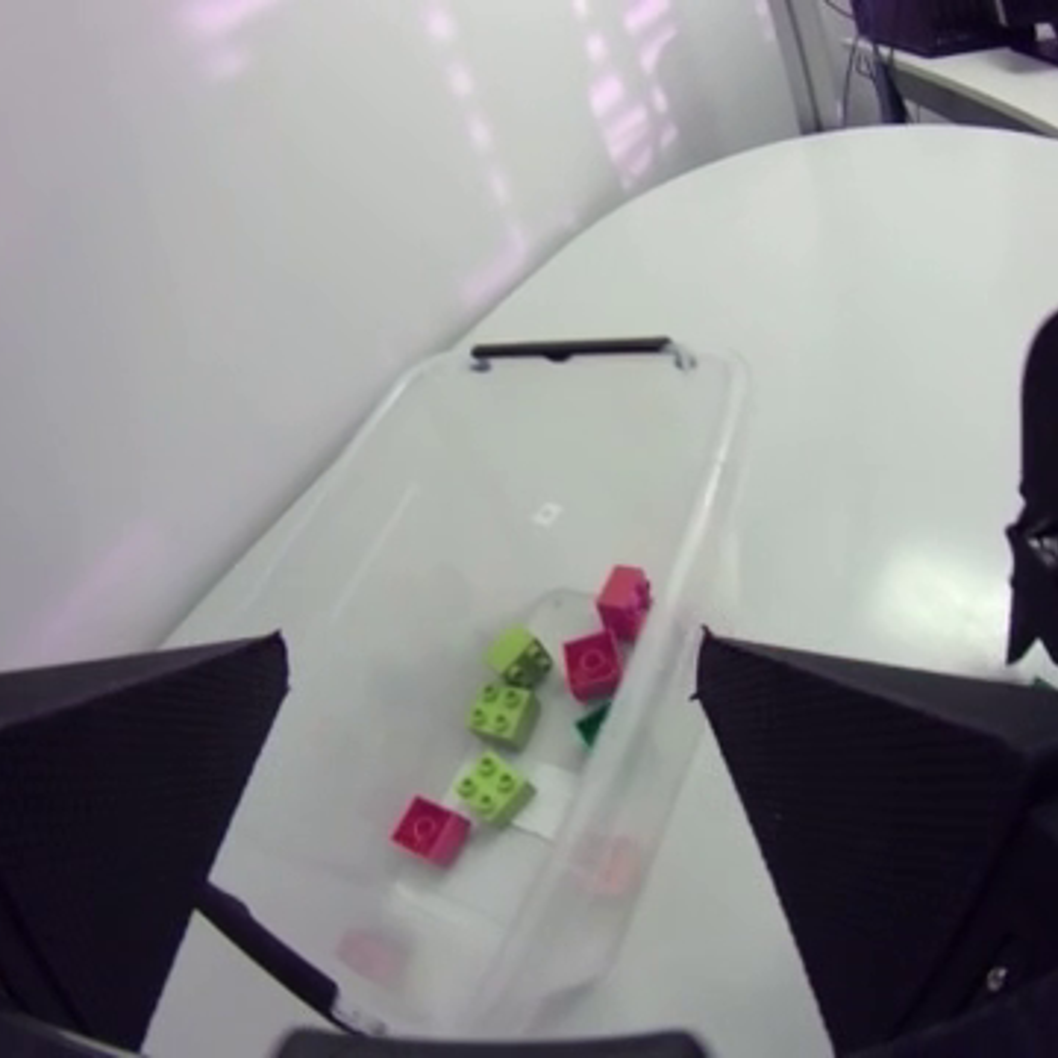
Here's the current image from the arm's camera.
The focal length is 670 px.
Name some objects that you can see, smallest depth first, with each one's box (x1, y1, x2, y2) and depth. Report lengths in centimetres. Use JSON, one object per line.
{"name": "red toy block", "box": [391, 796, 470, 867], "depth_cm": 33.2}
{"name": "lime green toy block", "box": [456, 752, 535, 826], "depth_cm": 33.5}
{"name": "lime green toy block", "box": [470, 685, 541, 752], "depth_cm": 36.3}
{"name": "red toy block", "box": [564, 629, 623, 702], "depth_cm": 37.0}
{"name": "red toy block", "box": [597, 567, 652, 644], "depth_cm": 37.0}
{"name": "lime green toy block", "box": [485, 626, 553, 688], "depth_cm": 37.8}
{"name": "clear plastic bin", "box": [170, 350, 746, 1034], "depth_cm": 38.9}

